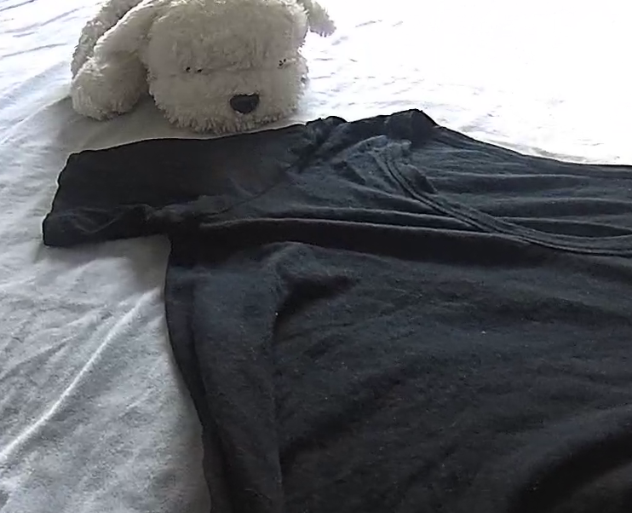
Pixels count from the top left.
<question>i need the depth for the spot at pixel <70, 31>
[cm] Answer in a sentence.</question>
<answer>Seen from the camera, the spot at pixel <70, 31> lies at a depth of 86.0 centimeters.</answer>
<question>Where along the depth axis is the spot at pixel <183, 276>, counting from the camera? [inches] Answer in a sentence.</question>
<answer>From the viewpoint of this photo, the spot at pixel <183, 276> is 11.9 inches away.</answer>
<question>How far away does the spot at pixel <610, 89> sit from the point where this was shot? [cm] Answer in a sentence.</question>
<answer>Seen from the camera, the spot at pixel <610, 89> lies at a depth of 55.6 centimeters.</answer>
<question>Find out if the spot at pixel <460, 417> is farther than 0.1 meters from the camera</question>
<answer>yes</answer>
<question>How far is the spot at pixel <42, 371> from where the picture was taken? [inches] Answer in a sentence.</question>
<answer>The depth of the spot at pixel <42, 371> is 10.1 inches.</answer>
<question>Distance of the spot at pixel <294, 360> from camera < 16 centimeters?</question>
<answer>no</answer>
